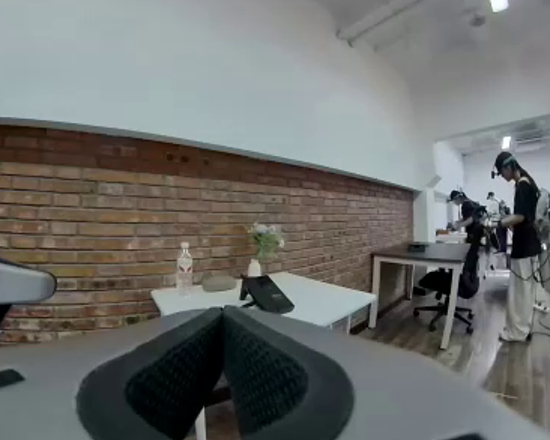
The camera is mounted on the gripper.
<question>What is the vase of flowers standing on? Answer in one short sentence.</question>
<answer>The vase of flowers is standing on the white table.</answer>
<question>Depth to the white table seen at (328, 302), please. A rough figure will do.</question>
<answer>About 0.9 m.</answer>
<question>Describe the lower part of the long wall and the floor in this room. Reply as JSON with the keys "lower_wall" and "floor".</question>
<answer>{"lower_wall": "exposed brick", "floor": "wood-look planks"}</answer>
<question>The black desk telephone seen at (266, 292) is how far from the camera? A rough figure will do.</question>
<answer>It's about 0.8 m away.</answer>
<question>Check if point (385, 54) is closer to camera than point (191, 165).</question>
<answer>Nope</answer>
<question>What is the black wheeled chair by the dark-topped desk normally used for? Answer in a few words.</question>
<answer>Sitting at a desk</answer>
